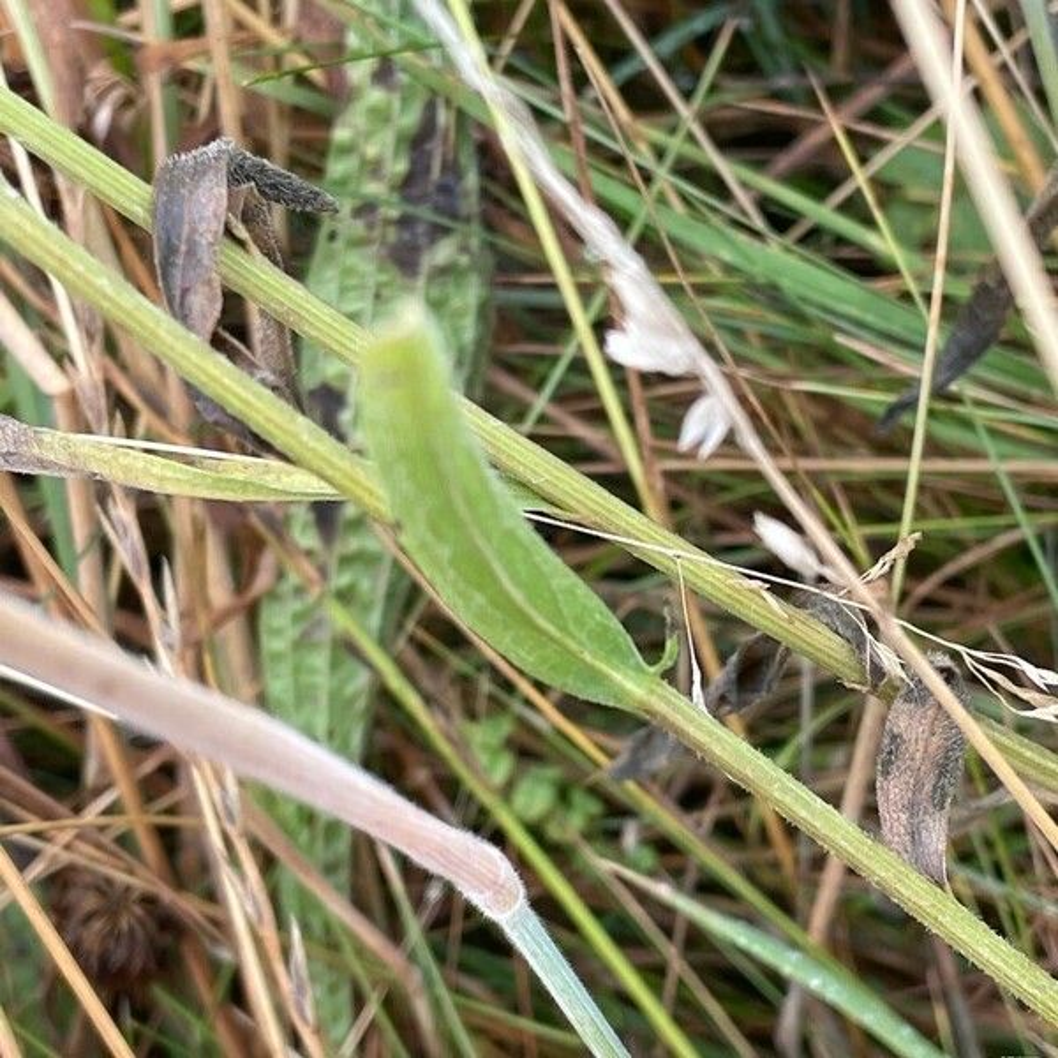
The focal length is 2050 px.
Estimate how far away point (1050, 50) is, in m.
0.226
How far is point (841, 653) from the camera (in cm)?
19.0
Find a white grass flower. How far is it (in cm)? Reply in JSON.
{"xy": [789, 547], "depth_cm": 18.3}
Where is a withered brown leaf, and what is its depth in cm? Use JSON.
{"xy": [196, 249], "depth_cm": 17.6}
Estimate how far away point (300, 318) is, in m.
0.176
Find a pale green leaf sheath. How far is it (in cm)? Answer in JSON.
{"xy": [480, 528], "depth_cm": 15.4}
